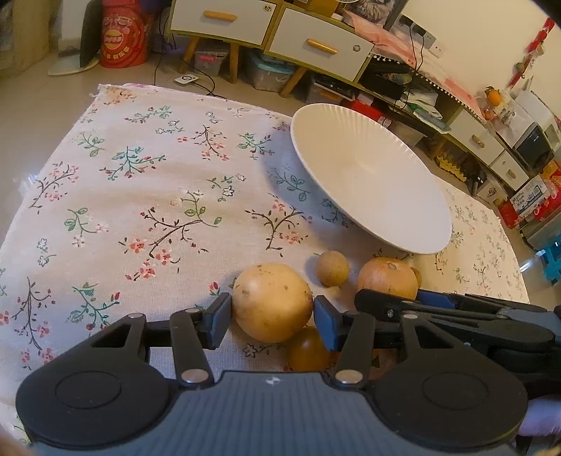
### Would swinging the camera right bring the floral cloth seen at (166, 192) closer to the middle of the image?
no

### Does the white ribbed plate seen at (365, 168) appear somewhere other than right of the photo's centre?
no

